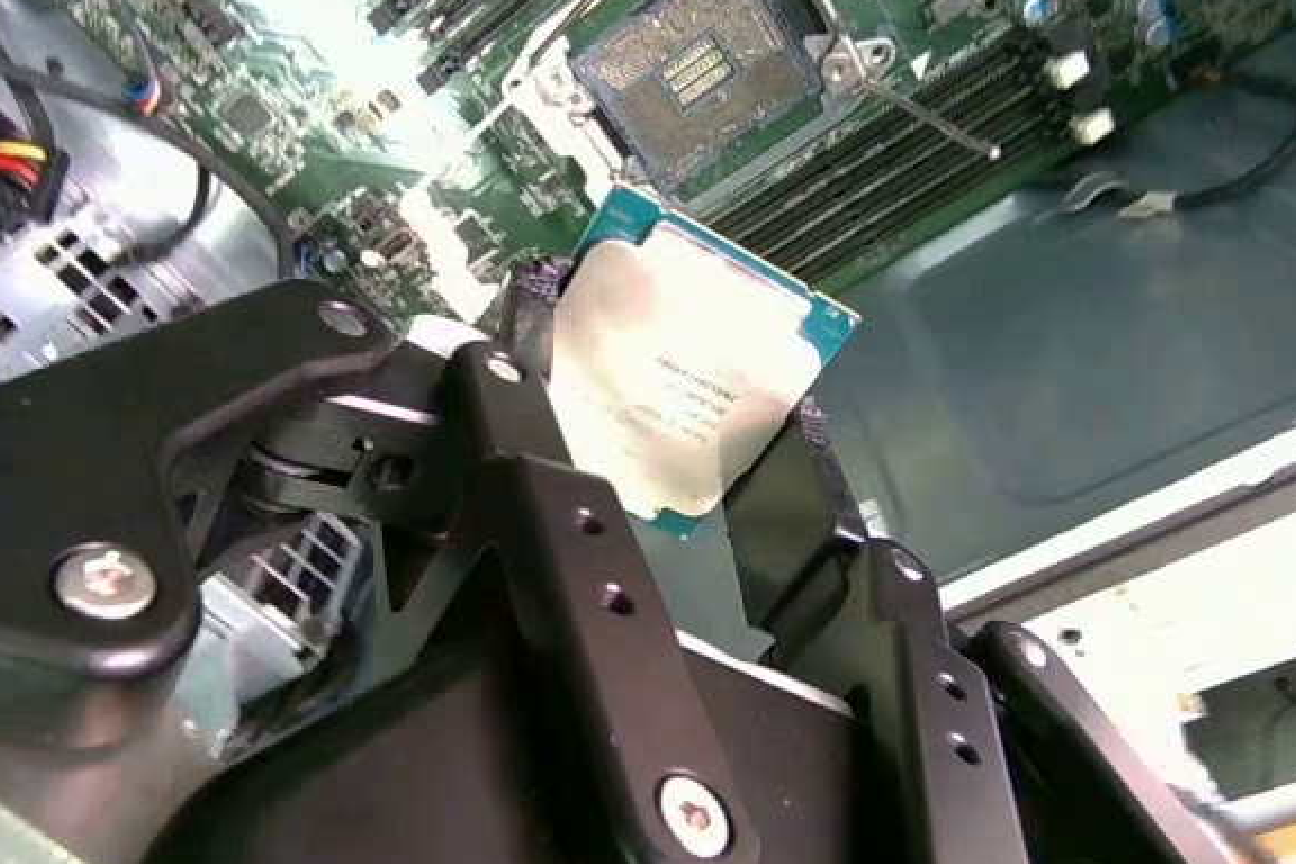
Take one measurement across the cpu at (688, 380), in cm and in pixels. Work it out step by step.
Real size ≈ 4.3 cm
Endpoints: (554, 303), (776, 431)
Size in the image = √((776 − 554)² + (431 − 303)²) = 256 px
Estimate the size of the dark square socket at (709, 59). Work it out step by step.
Real size ≈ 5.8 cm
Endpoints: (614, 126), (779, 12)
Size in the image = √((779 − 614)² + (126 − 12)²) = 201 px
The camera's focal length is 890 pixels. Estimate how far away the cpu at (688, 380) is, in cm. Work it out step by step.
Distance from the camera = focal length × real size ÷ size in the image = 890 × 4.3 ÷ 256 = 14.9 cm
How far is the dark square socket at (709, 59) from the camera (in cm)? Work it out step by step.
Distance from the camera = focal length × real size ÷ size in the image = 890 × 5.8 ÷ 201 = 25.7 cm
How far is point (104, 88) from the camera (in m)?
0.285
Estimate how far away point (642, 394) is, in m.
0.146
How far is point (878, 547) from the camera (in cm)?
12.3
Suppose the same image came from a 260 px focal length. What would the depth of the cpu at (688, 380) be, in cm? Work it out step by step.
Distance from the camera = focal length × real size ÷ size in the image = 260 × 4.3 ÷ 256 = 4.4 cm
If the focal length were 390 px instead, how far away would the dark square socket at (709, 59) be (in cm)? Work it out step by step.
Distance from the camera = focal length × real size ÷ size in the image = 390 × 5.8 ÷ 201 = 11.3 cm
